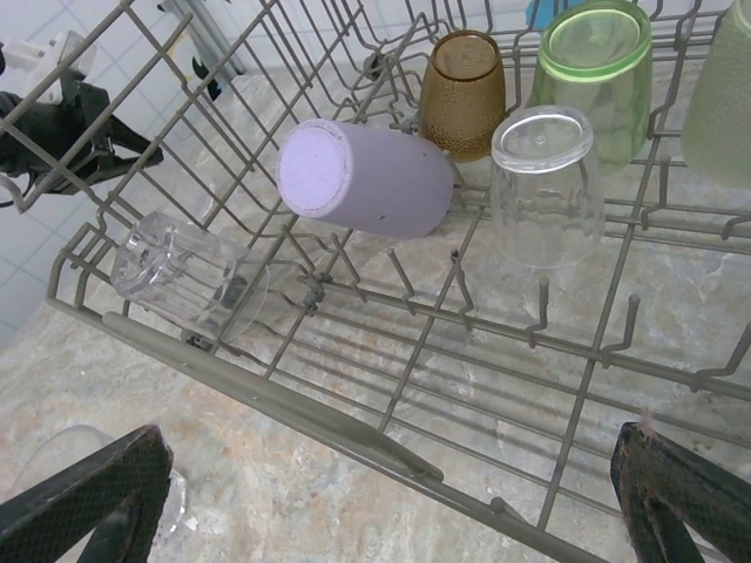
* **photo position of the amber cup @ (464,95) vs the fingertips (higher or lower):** higher
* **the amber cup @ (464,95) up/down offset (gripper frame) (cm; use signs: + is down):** -4.9
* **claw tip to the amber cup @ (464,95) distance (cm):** 29.6
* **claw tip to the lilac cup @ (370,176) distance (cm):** 21.4
